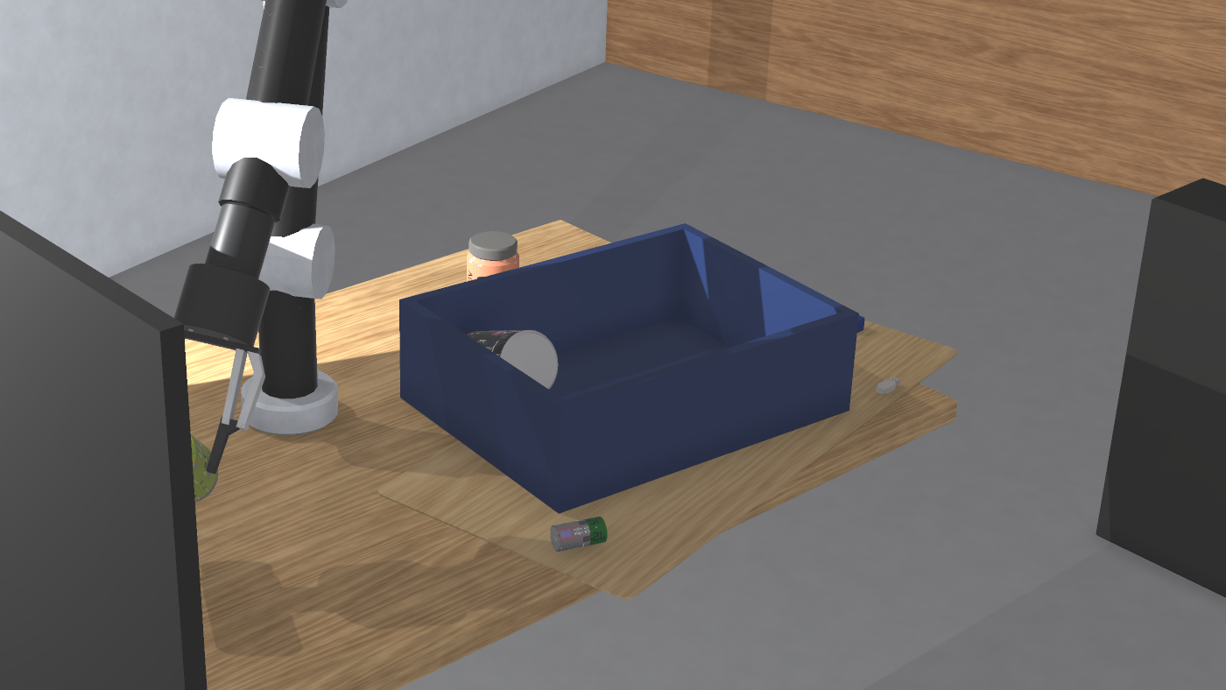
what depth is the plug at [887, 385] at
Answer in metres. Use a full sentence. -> The plug at [887, 385] appears at a camera distance of 2.26 m.
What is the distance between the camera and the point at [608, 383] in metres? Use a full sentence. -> The depth at the point at [608, 383] is 2.26 m.
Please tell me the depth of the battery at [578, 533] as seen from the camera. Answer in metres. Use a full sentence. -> In camera coordinates, the battery at [578, 533] has a depth of 1.93 m.
